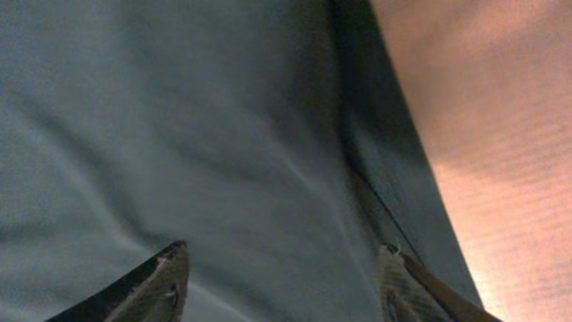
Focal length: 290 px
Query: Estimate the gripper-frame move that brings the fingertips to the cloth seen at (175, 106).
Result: 6.1 cm left, then 3.0 cm up, then 8.9 cm forward.
